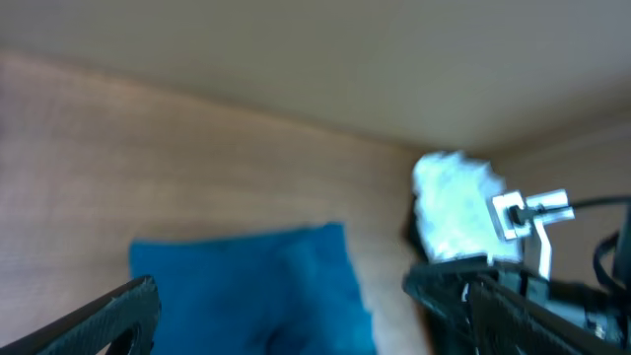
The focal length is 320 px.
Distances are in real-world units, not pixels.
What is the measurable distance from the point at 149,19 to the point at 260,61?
0.13m

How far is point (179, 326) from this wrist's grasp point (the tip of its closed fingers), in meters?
0.28

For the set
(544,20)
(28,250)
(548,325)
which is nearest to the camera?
(548,325)

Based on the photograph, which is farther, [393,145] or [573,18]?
[393,145]

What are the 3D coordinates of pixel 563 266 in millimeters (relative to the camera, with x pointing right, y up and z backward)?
(609, -217, -779)

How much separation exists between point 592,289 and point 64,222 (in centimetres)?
46.5

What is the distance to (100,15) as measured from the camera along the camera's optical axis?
0.31 metres

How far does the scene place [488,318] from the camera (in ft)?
0.28

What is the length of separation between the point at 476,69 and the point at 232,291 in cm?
46.4

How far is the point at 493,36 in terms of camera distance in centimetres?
42.0

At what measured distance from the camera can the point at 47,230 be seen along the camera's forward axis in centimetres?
29.0

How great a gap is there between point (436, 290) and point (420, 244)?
307 mm

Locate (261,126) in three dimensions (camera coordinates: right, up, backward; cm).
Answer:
(-8.4, 7.9, -49.1)

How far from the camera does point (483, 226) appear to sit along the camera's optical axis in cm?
70.9

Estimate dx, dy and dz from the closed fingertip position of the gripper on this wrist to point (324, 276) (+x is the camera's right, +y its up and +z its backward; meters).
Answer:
(0.012, -0.098, -0.336)

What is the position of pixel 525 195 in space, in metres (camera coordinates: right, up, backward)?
(0.567, -0.047, -0.858)

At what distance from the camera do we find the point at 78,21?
0.32 metres

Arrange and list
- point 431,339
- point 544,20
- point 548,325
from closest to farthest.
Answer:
point 548,325
point 544,20
point 431,339

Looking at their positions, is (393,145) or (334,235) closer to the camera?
(334,235)

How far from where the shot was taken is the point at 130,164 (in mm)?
358

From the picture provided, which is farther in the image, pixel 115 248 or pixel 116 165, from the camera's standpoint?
pixel 116 165

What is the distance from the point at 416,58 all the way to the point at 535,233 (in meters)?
0.28

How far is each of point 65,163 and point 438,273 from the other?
37.6 cm

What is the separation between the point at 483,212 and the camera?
29.08 inches

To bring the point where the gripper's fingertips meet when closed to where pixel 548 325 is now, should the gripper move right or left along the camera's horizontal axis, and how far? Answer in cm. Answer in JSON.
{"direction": "right", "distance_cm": 4.8}

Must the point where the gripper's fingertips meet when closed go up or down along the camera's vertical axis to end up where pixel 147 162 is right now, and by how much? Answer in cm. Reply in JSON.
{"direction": "up", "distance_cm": 5.3}

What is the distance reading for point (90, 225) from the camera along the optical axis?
0.31 meters
